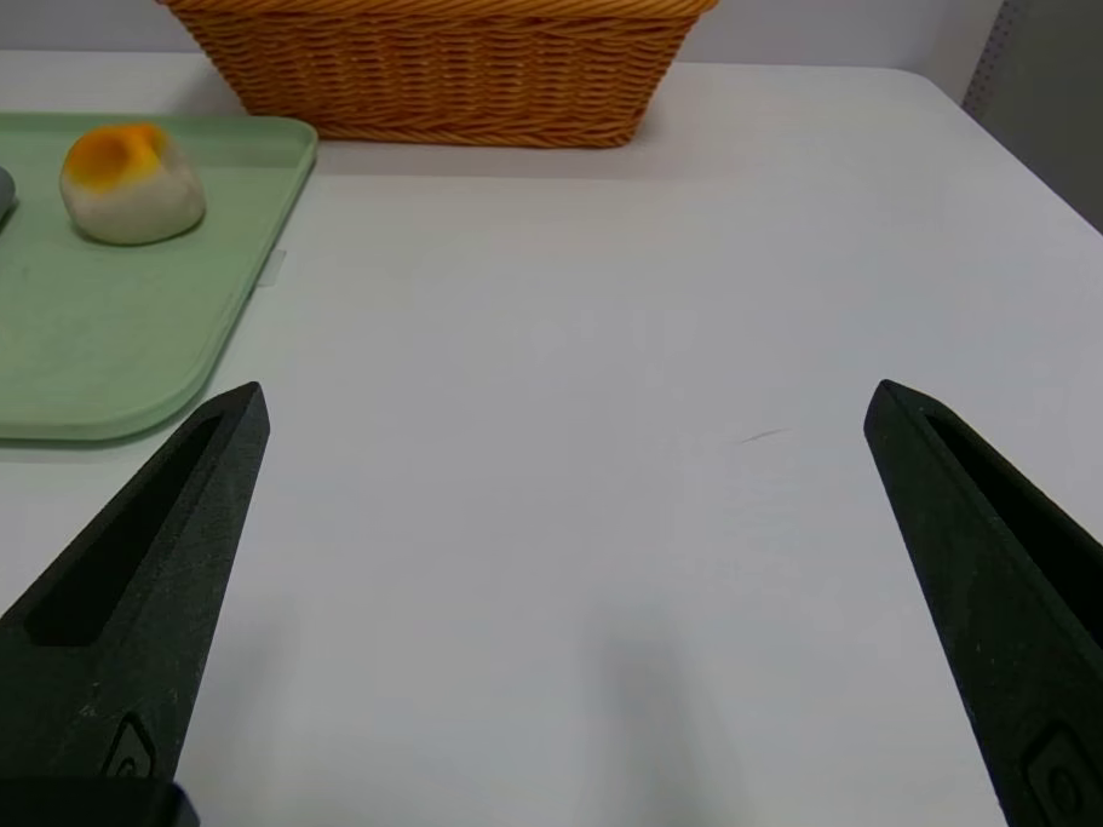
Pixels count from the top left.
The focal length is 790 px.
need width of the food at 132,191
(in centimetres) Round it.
6 centimetres
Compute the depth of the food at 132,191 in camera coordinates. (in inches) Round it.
13 inches
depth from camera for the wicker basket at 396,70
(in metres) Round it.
0.42 metres
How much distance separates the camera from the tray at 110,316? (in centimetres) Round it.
32 centimetres
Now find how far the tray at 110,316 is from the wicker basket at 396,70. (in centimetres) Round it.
20 centimetres
